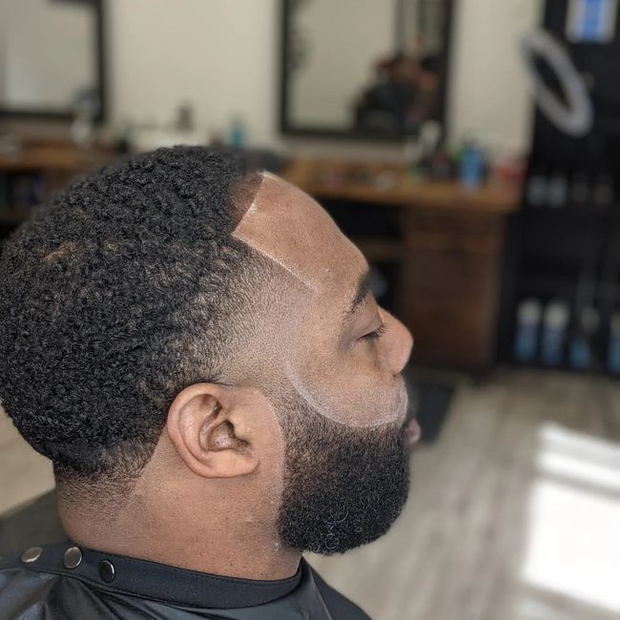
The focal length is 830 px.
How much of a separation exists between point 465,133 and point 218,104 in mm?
1125

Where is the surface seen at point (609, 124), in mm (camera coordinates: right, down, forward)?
(1157, -718, 3209)

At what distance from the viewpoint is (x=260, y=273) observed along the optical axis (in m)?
0.73

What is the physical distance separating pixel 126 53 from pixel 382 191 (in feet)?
4.78

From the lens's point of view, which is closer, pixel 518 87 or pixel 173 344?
pixel 173 344

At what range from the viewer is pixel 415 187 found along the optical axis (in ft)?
10.8

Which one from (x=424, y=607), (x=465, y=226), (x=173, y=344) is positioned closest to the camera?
(x=173, y=344)

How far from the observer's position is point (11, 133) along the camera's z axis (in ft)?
13.2

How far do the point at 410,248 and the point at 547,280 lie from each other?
2.03 ft

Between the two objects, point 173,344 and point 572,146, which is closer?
point 173,344

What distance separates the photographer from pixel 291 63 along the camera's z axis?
3580 millimetres

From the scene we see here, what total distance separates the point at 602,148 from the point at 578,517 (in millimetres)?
1519

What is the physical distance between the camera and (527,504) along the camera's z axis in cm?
254

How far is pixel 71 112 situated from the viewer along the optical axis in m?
3.93

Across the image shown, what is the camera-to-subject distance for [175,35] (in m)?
3.74

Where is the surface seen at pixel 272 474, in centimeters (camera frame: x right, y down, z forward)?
(-3, 15, 75)

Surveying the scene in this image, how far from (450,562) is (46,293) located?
1.79 metres

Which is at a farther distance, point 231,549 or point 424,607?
point 424,607

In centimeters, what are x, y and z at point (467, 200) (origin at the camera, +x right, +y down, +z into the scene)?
(59, -41, 310)

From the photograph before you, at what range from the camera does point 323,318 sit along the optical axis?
755mm

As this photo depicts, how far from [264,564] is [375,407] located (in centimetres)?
18

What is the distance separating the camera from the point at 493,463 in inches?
110

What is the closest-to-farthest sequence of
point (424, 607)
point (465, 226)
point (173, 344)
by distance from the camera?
1. point (173, 344)
2. point (424, 607)
3. point (465, 226)
